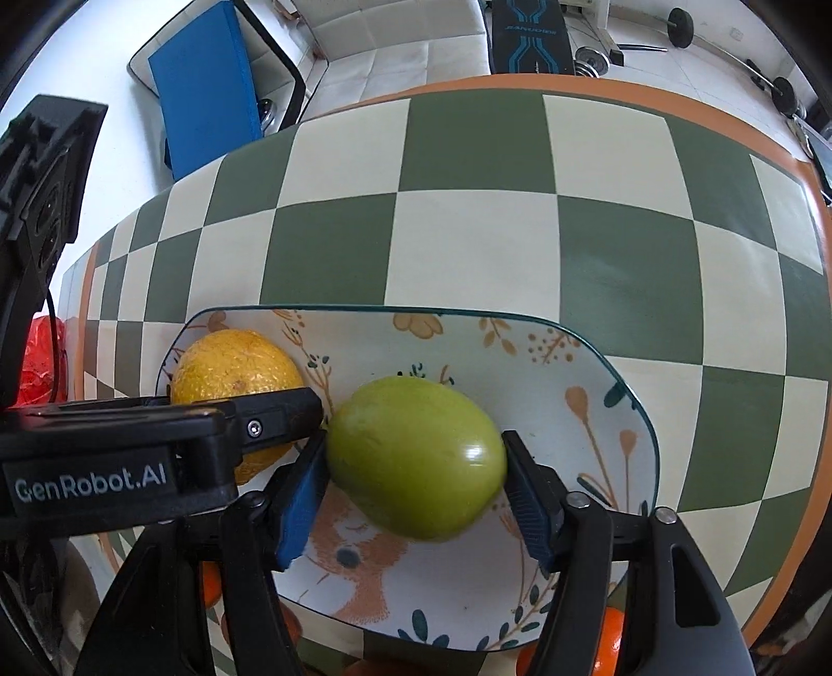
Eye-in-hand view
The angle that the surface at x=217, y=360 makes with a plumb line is 45°.
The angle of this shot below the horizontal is 74°.
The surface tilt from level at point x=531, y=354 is 33°.
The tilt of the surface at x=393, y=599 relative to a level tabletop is 34°.
